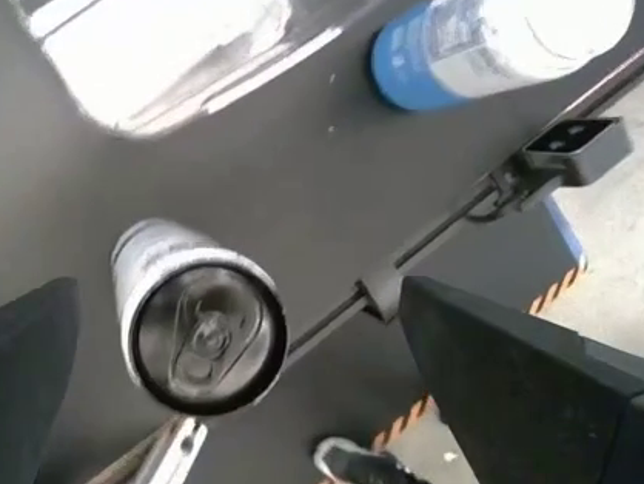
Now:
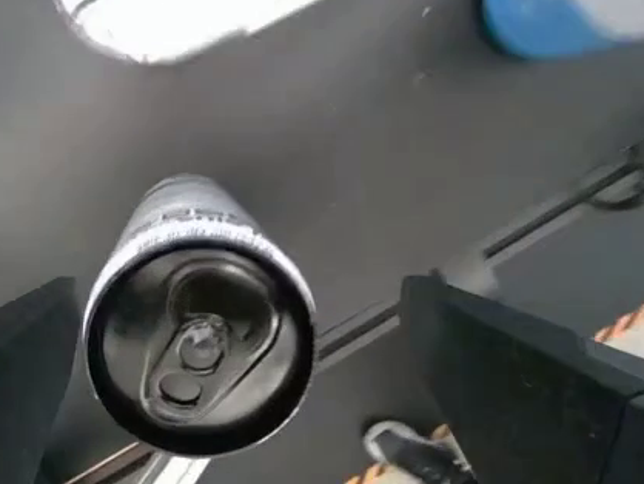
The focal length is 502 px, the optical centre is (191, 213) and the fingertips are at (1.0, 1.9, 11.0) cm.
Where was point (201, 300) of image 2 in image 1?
[207, 304]
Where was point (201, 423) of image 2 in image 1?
[210, 394]
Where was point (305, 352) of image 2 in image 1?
[280, 341]
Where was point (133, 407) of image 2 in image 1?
[165, 387]
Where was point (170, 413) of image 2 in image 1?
[189, 388]
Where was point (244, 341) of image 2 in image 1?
[238, 332]
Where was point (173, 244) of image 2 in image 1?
[187, 265]
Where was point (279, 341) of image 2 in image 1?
[263, 332]
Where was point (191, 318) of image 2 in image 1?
[202, 317]
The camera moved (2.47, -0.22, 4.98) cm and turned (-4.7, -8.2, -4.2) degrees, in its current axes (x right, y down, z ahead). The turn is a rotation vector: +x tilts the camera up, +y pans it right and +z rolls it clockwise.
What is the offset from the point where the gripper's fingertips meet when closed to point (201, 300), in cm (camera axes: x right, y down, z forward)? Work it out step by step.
In image 1: (207, 304)
Lens distortion: small
Corrected for the turn = (207, 304) rotated by (4.7, 8.2, 4.2) degrees = (274, 267)
Shift in x = 274 - 201 = 73 px
Pixels from centre = 274 - 191 = 83 px
Depth = (focal length * move right - pixels from centre * move ahead) / shift = (502 * 2.47 - 83 * 4.98) / 73 = (1239.94 - 413.34) / 73 = 826.6 / 73 = 11.3 cm
Right of the camera = (x - centre x) * depth / focal length = (201 - 191) * 11.3 / 502 = 0.2 cm
Down from the camera = (y - centre y) * depth / focal length = (300 - 213) * 11.3 / 502 = 2.0 cm
From the fingertips = (right, down, depth) - fingertips = (0.2, 2.0, 11.3) - (1.0, 1.9, 11.0) = (-0.8, 0.1, 0.3) cm
Between the fingers? yes
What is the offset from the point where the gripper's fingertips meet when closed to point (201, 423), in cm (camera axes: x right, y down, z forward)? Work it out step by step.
In image 1: (210, 394)
Lens distortion: small
Corrected for the turn = (210, 394) rotated by (4.7, 8.2, 4.2) degrees = (270, 354)
Shift in x = 270 - 201 = 69 px
Pixels from centre = 270 - 191 = 79 px
Depth = (focal length * move right - pixels from centre * move ahead) / shift = (502 * 2.47 - 79 * 4.98) / 69 = (1239.94 - 393.42) / 69 = 846.52 / 69 = 12.3 cm
Right of the camera = (x - centre x) * depth / focal length = (201 - 191) * 12.3 / 502 = 0.2 cm
Down from the camera = (y - centre y) * depth / focal length = (423 - 213) * 12.3 / 502 = 5.1 cm
From the fingertips = (right, down, depth) - fingertips = (0.2, 5.1, 12.3) - (1.0, 1.9, 11.0) = (-0.8, 3.2, 1.3) cm
Between the fingers? no
